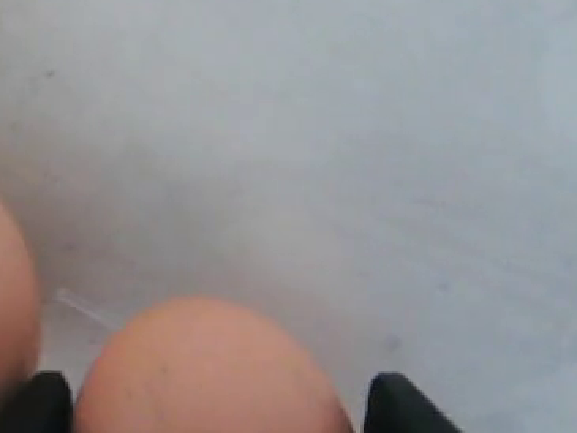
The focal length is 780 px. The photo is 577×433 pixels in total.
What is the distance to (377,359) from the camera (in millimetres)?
134

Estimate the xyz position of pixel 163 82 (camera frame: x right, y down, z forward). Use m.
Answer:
(-0.021, -0.022, 0.130)

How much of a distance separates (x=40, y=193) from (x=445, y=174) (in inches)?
2.70

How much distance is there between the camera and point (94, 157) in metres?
0.13

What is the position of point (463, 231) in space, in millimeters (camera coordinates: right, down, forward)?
(28, 2, 129)

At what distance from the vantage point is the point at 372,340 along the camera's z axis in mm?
134

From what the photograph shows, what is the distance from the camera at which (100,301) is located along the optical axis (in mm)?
137

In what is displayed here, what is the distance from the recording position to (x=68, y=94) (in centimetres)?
12.9

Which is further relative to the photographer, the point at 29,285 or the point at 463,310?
the point at 463,310

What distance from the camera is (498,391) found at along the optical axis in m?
0.13

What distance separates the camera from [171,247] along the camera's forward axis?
13.4 cm

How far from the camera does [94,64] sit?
0.13m

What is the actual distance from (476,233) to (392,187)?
0.050 feet

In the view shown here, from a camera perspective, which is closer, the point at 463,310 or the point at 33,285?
the point at 33,285

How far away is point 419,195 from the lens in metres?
0.13

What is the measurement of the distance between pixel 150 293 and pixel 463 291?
0.174ft

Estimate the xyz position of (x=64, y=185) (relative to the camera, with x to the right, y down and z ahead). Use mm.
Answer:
(-40, -5, 136)

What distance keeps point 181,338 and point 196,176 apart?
4.1cm

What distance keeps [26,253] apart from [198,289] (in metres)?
0.03

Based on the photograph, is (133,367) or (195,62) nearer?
(133,367)
